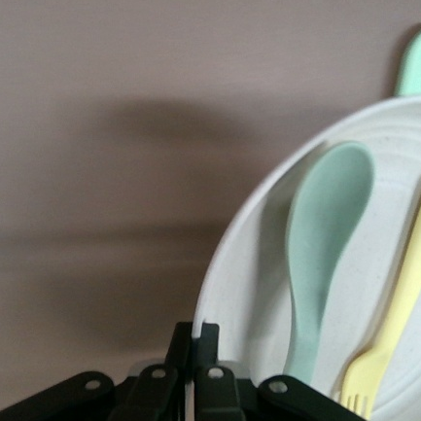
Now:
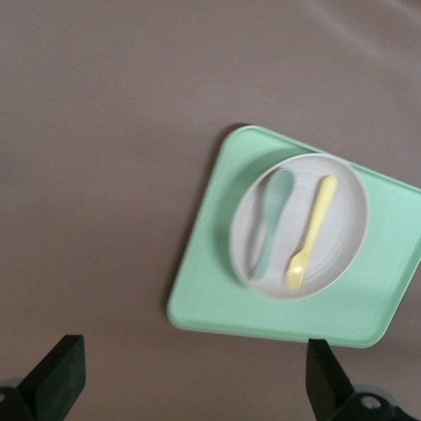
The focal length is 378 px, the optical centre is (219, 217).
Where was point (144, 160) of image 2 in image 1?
[311, 103]
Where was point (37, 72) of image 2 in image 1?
[168, 7]
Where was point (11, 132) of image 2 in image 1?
[150, 102]
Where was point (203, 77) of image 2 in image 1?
out of view
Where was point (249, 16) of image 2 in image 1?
out of view
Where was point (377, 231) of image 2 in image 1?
out of view
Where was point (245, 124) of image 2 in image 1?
out of view
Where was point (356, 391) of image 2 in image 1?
on the gripper
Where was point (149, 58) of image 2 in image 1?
out of view
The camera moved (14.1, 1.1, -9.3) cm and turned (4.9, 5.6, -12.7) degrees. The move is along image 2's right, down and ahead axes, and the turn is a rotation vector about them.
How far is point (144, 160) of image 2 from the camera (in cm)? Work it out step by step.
In image 1: (311, 103)
Lens distortion: small
Without the rotation = (311, 103) rotated by (-4.9, -5.6, 12.7) degrees = (290, 157)
Parallax in x = 290 - 144 = 146 px
Pixels from centre = 290 - 219 = 71 px
Depth = (focal length * move right - pixels from centre * move ahead) / parallax = (378 * 14.1 - 71 * (-9.3)) / 146 = (5329.8 - (-660.3)) / 146 = 5990.1 / 146 = 41.0 cm
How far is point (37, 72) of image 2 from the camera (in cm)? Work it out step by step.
In image 1: (168, 7)
Lens distortion: small
Without the rotation = (168, 7) rotated by (-4.9, -5.6, 12.7) degrees = (176, 35)
Parallax in x = 176 - 37 = 139 px
Pixels from centre = 176 - 219 = -43 px
Depth = (focal length * move right - pixels from centre * move ahead) / parallax = (378 * 14.1 - (-43) * (-9.3)) / 139 = (5329.8 - 399.9) / 139 = 4929.9 / 139 = 35.5 cm
